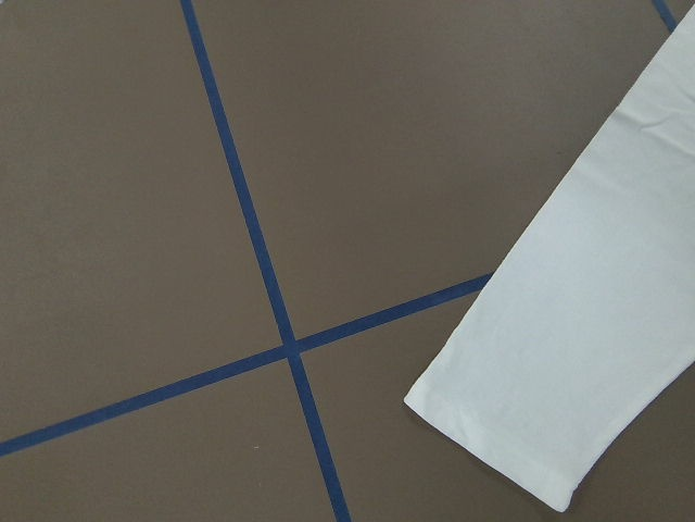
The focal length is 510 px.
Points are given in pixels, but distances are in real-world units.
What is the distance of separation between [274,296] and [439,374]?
0.14 m

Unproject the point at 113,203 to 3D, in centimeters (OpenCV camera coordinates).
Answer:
(-19.4, -5.0, 41.9)

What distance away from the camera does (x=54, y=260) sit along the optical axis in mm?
408

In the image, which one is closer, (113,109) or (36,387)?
(36,387)

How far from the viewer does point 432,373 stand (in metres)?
0.37

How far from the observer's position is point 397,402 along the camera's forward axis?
371 millimetres

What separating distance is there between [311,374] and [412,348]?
7.8 cm

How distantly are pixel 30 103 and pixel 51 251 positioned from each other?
14.2cm

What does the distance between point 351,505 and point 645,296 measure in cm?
26.7

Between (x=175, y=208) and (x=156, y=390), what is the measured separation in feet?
0.48

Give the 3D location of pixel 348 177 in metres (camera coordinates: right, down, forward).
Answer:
(0.000, -0.071, 0.416)

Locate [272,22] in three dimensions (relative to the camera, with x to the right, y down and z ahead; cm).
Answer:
(-6.9, -21.8, 45.5)

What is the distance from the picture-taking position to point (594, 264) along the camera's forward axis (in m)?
0.39

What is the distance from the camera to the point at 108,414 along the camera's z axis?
377 millimetres

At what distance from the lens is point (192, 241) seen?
0.41 metres

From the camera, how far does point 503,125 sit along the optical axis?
42.1cm

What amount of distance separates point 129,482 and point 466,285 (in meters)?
0.29

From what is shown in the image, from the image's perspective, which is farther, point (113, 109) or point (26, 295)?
point (113, 109)

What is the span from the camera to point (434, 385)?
372 millimetres

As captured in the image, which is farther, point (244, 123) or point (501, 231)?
point (244, 123)

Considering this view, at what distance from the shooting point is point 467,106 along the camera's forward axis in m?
0.43
